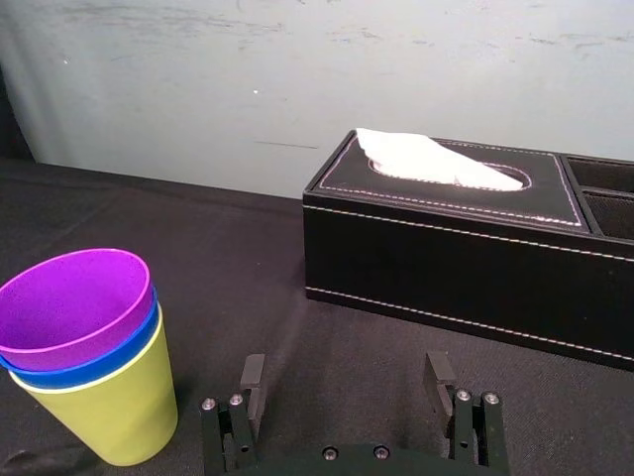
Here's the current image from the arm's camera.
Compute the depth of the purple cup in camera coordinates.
Approximately 0.193 m.
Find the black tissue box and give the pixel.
column 446, row 249
